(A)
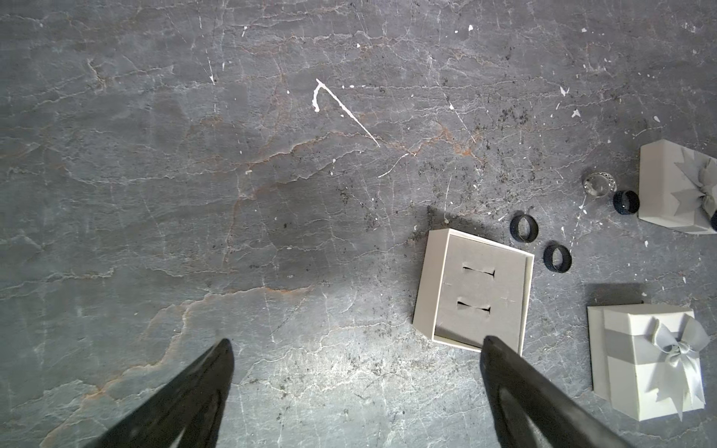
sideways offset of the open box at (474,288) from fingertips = right 8.5 cm
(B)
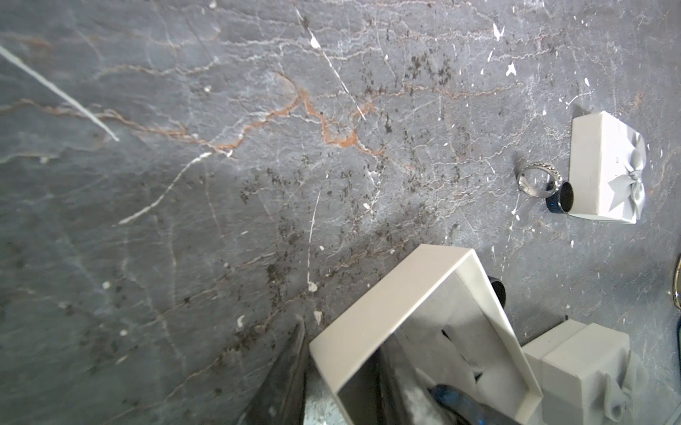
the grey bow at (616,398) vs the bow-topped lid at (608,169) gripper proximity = the grey bow
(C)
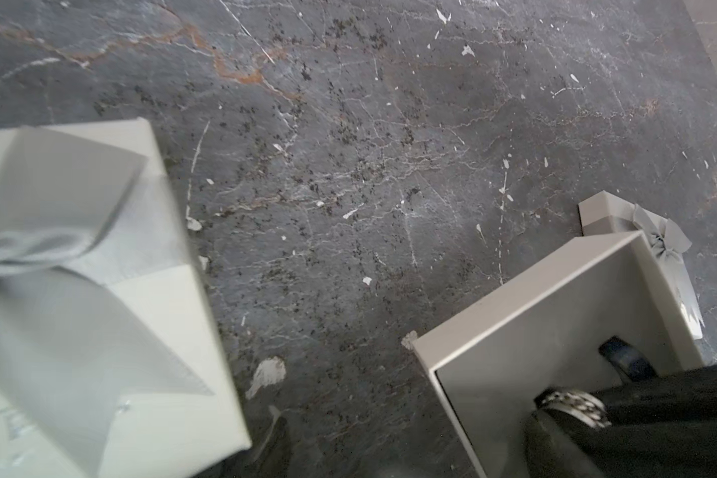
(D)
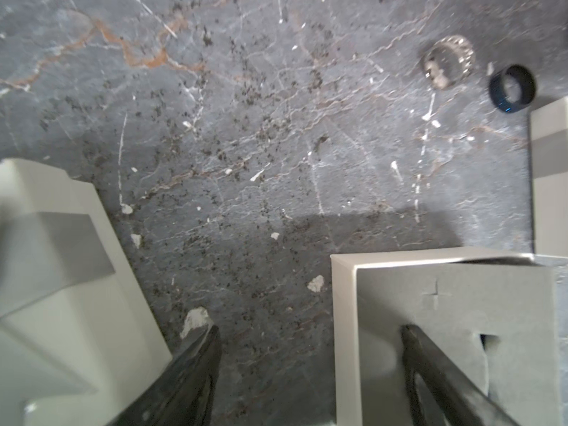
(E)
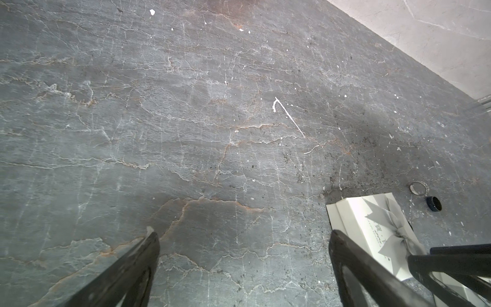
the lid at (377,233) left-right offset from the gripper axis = right 13.6 cm
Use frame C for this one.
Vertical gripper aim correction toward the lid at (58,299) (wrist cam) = up
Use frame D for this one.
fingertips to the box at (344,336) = 1.3 cm
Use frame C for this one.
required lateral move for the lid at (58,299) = left
